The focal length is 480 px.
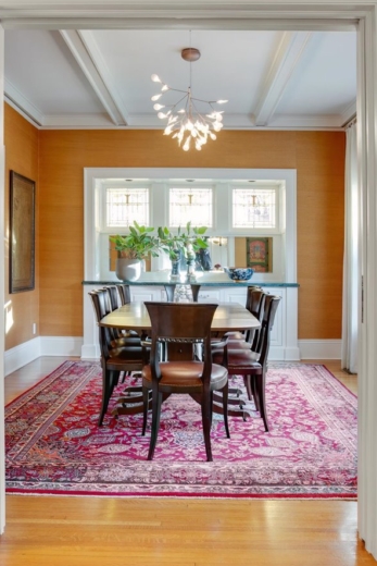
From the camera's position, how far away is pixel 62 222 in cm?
577

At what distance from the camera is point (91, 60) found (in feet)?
12.4

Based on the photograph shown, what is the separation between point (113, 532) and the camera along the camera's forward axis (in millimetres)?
2064

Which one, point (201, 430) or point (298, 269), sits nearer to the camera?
point (201, 430)

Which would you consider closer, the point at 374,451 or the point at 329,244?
the point at 374,451

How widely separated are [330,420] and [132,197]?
3.75 metres

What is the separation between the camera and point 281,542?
2.02 meters

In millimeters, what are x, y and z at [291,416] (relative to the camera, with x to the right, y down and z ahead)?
(773, 994, 3694)

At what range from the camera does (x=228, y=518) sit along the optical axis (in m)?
2.20

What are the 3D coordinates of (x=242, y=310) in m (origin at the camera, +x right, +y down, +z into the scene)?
(0.44, 0.22, 3.92)

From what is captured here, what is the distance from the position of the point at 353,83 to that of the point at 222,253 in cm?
251

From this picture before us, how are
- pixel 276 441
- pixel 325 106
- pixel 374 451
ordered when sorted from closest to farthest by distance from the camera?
1. pixel 374 451
2. pixel 276 441
3. pixel 325 106

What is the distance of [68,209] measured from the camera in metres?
5.77

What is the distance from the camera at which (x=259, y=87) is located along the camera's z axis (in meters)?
4.66

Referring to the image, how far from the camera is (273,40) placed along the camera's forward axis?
3.60 metres

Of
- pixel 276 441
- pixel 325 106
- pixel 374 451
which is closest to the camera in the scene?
pixel 374 451

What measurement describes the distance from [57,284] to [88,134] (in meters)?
1.87

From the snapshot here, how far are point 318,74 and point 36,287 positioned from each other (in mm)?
3891

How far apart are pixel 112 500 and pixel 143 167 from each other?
4.15 m

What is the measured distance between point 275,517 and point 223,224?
4.22 metres

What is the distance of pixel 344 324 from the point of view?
544cm

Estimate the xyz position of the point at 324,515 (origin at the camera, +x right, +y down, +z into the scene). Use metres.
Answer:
(0.61, 1.04, 2.25)

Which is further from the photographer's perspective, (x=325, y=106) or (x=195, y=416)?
(x=325, y=106)
